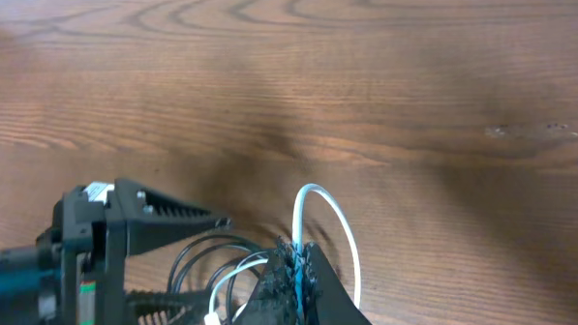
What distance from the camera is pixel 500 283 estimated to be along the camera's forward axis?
0.284 meters

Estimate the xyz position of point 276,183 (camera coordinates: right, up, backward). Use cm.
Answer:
(-1.5, -2.4, -37.1)

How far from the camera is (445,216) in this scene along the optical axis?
12.38 inches

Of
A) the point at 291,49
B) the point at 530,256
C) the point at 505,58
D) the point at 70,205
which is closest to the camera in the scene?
the point at 70,205

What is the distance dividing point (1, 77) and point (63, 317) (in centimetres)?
63.9

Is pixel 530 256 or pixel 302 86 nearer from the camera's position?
pixel 530 256

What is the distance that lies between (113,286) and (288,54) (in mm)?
357

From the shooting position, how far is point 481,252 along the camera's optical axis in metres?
0.296

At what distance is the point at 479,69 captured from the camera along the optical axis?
359 millimetres

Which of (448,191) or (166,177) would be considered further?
(166,177)

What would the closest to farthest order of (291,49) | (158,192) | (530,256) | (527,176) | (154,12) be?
1. (158,192)
2. (530,256)
3. (527,176)
4. (291,49)
5. (154,12)

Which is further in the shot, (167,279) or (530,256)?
(167,279)

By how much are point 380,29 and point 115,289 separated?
1.336 ft

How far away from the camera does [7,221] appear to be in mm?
452

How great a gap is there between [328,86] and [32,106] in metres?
0.503

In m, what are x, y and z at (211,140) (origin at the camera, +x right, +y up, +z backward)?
(-0.102, 0.029, -0.415)

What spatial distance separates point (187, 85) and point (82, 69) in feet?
0.721

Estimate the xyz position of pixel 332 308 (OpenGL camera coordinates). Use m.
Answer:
(0.009, -0.029, -0.062)

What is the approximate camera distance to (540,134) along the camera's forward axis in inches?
12.53

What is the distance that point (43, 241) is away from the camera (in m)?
0.177

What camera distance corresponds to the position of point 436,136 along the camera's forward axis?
13.57 inches

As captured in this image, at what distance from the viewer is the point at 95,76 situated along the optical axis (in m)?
0.515

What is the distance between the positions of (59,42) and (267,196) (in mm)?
520
